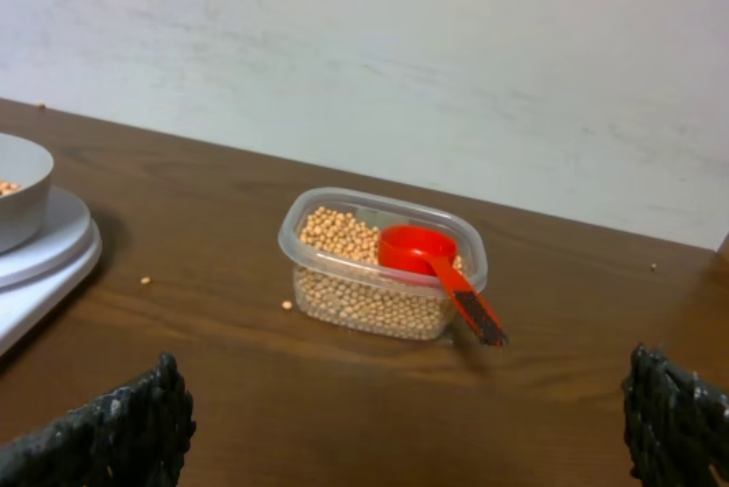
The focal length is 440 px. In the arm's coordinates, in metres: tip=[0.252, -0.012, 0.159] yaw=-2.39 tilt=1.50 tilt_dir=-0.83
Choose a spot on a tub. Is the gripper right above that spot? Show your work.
Tub: pixel (299, 246)
Where the gripper would land: below the image
Error right in the image ≈ -0.056 m
Error up in the image ≈ 0.204 m
Image right, in the arm's axes = (cos(yaw), sin(yaw)) = (cos(-2.39), sin(-2.39)) = (-0.731, -0.683)
Image up, in the arm's axes = (-sin(yaw), cos(yaw)) = (0.683, -0.731)
Move = error right × image right + error up × image up = -0.056 × (-0.731, -0.683) + 0.204 × (0.683, -0.731) = (0.180, -0.111) m
Goal = tip + move = (0.252, -0.012) + (0.180, -0.111) = (0.432, -0.123) m
Distance to move = √(0.180² + (-0.111)²) = 0.211 m
Lined up (within 0.02 m)? 0.211 ≥ 0.02, so no
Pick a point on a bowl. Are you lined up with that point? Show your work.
Bowl: pixel (0, 206)
Where the gripper would land: below the image
Error right in the image ≈ -0.224 m
Error up in the image ≈ 0.167 m
Image right, in the arm's axes = (cos(yaw), sin(yaw)) = (cos(-2.39), sin(-2.39)) = (-0.731, -0.683)
Image up, in the arm's axes = (-sin(yaw), cos(yaw)) = (0.683, -0.731)
Move = error right × image right + error up × image up = -0.224 × (-0.731, -0.683) + 0.167 × (0.683, -0.731) = (0.278, 0.031) m
Goal = tip + move = (0.252, -0.012) + (0.278, 0.031) = (0.530, 0.019) m
Distance to move = √(0.278² + 0.031²) = 0.280 m
Lined up (within 0.02 m)? 0.280 ≥ 0.02, so no
